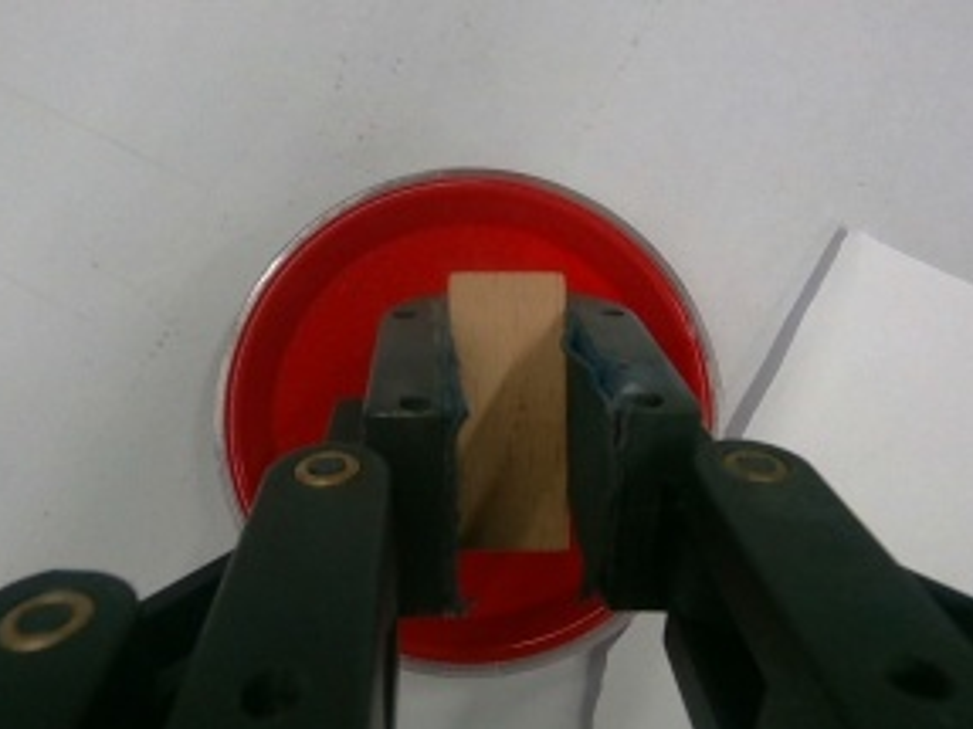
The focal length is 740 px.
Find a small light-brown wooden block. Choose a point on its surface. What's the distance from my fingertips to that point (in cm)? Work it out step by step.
Where the fingertips would meet: at (497, 375), depth ≈ 10.8 cm
Small light-brown wooden block: at (506, 303), depth ≈ 8.7 cm
Forward = object depth - fingertip depth = 8.7 - 10.8 = -2.1 cm
Right of the fingertips ≈ 0.0 cm
Down from the fingertips ≈ -0.8 cm
Straight-line distance = sqrt(forward^2 + right^2 + down^2) = sqrt((-2.1)^2 + 0.0^2 + (-0.8)^2) = 2.2 cm
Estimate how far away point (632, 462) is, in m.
0.07
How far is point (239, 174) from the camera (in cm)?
13.2
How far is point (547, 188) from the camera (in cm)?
11.7
